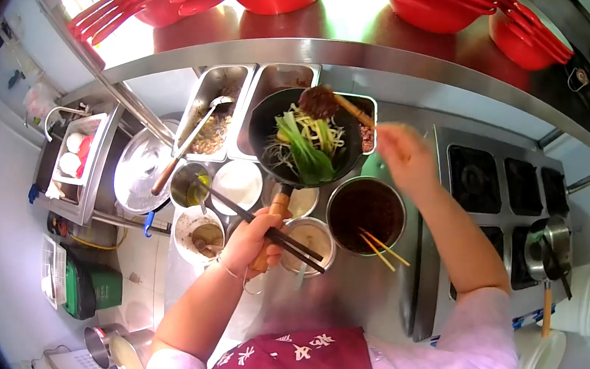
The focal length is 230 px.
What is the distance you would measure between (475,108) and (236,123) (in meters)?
0.755

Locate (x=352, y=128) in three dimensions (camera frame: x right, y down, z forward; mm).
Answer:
(118, -115, 460)

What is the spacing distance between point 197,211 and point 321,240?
1.091 ft

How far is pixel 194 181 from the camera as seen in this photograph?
671 millimetres

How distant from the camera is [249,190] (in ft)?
2.021

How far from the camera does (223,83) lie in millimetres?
724

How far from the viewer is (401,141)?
0.266 metres

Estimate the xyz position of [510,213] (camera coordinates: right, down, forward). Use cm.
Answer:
(60.7, 8.4, 44.5)

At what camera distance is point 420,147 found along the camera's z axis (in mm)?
261

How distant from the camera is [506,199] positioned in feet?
1.518

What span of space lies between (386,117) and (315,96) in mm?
454

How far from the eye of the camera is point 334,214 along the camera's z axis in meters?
0.602

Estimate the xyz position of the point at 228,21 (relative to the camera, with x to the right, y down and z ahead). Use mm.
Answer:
(-110, -252, 288)

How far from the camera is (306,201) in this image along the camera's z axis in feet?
1.936

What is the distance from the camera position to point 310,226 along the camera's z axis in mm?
587
